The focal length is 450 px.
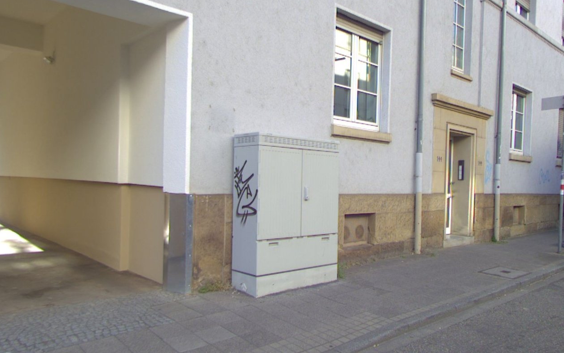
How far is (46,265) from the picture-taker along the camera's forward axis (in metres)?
6.46

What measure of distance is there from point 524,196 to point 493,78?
3.46 metres

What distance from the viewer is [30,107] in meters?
9.86

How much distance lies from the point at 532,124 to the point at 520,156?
4.68 feet

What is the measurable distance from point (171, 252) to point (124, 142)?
1943mm

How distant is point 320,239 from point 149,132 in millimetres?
2595

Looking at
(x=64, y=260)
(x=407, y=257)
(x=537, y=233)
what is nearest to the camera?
(x=64, y=260)

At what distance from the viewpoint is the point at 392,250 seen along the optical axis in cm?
780

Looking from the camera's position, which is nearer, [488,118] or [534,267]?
[534,267]

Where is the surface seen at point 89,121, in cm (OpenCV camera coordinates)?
(-303, -83, 714)

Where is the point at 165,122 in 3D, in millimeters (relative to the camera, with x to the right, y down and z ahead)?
(-1383, -614, 5363)

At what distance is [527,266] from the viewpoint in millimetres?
7335

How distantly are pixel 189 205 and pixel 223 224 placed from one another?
0.54 metres

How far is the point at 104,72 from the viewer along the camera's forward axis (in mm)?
6687

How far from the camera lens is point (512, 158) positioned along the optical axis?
440 inches

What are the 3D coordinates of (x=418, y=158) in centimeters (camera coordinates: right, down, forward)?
(255, -32, 824)

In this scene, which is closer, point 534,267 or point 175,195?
point 175,195

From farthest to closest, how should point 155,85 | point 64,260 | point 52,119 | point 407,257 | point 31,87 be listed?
point 31,87 > point 52,119 > point 407,257 > point 64,260 > point 155,85

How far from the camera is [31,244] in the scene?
26.8 ft

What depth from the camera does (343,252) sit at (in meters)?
6.90

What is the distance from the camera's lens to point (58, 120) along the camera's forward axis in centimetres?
839

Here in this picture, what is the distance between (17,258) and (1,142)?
21.7ft
